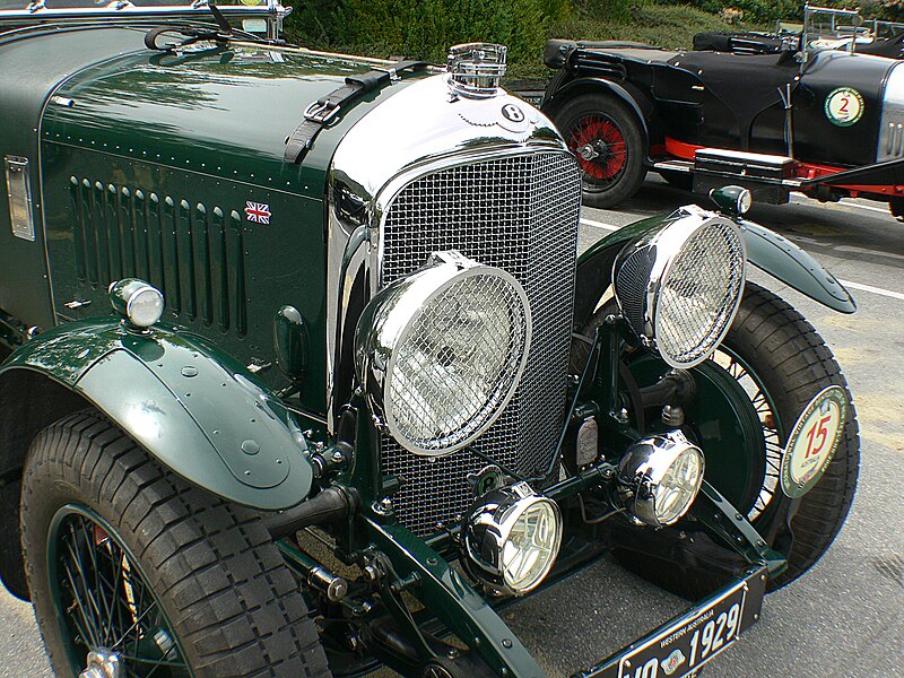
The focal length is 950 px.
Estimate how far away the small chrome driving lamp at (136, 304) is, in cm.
183.8
